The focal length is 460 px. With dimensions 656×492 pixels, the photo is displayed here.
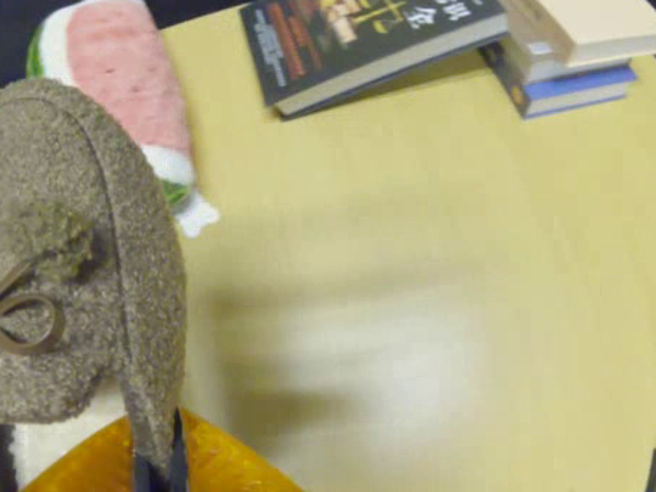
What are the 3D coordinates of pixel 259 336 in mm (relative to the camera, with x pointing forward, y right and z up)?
(403, -58, -92)

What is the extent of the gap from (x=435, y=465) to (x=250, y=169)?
373mm

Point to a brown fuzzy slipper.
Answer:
(49,263)

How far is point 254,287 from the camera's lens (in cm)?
42.0

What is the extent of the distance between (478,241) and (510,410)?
177 mm

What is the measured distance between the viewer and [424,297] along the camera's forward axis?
0.406 meters

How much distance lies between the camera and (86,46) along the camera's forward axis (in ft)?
1.199

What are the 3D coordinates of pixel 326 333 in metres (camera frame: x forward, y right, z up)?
(0.401, 0.002, -0.087)

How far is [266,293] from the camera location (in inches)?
16.42

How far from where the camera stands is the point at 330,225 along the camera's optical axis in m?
0.437

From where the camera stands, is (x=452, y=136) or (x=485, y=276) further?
(x=452, y=136)

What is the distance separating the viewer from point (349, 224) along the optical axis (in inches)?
17.19

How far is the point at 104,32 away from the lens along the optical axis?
0.383 meters

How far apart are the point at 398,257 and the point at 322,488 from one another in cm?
24.4

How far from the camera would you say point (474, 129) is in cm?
46.1

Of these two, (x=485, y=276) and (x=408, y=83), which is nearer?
(x=485, y=276)

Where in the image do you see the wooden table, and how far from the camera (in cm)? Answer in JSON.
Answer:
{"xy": [465, 263], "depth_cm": 41.4}

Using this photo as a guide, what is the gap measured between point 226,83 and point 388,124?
0.650 feet
